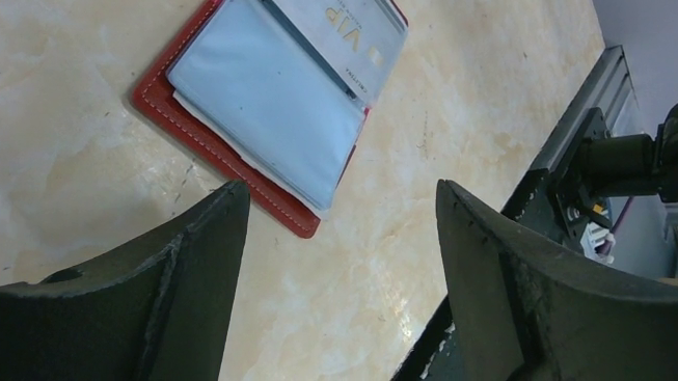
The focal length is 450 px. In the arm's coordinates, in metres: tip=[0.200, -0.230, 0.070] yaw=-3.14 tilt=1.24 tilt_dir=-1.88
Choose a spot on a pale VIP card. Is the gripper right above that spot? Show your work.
Pale VIP card: pixel (333, 20)
Spot straight below the gripper: (244, 204)
Offset right in the picture: about 0.035 m
Offset up in the picture: about 0.094 m
Picture right, in the arm's axes = (cos(yaw), sin(yaw)) = (cos(-3.14), sin(-3.14)) = (-1.000, -0.002)
Picture up, in the arm's axes = (-sin(yaw), cos(yaw)) = (0.002, -1.000)
Move = offset right * picture right + offset up * picture up = 0.035 * (-1.000, -0.002) + 0.094 * (0.002, -1.000) = (-0.035, -0.094) m
Target = tip + move = (0.200, -0.230) + (-0.035, -0.094) = (0.165, -0.324) m
Distance to move = sqrt((-0.035)^2 + (-0.094)^2) = 0.100 m
Lined up (within 0.02 m)? 0.100 >= 0.02, so no
